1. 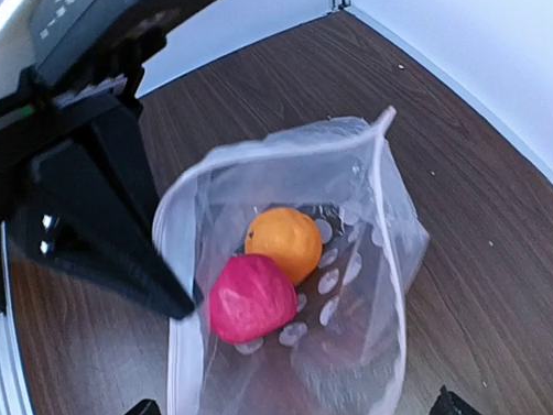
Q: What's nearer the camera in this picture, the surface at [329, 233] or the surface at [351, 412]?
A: The surface at [351, 412].
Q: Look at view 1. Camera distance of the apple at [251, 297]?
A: 29.5 cm.
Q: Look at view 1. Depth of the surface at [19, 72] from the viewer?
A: 9.8 cm.
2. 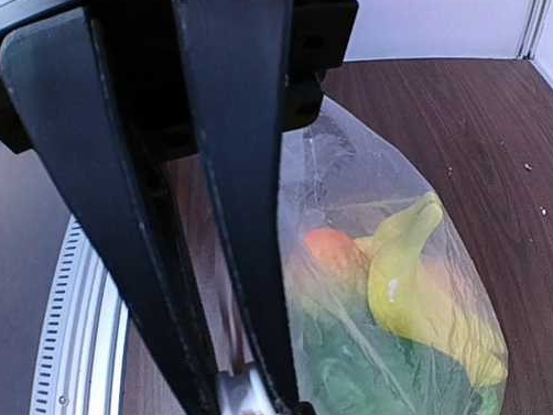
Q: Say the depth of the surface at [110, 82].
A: 5.3 cm.
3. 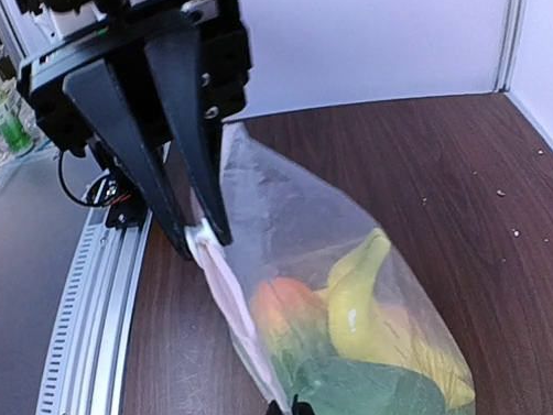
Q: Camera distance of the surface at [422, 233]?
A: 46.7 cm.
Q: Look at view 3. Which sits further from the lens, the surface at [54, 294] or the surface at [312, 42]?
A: The surface at [312, 42].
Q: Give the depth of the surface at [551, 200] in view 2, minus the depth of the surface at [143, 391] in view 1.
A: 7.0 cm.
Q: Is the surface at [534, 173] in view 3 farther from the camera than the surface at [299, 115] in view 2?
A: Yes.
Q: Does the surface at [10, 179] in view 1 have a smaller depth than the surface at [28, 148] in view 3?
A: Yes.
